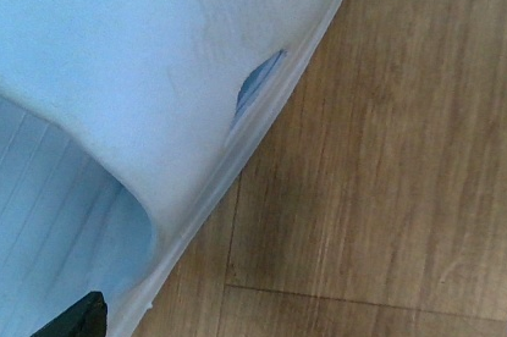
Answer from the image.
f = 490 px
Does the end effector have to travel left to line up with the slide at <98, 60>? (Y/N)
Y
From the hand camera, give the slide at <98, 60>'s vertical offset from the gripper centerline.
Shift 44 mm up to line up.
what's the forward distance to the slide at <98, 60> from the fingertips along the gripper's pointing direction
I'd say 29 mm.
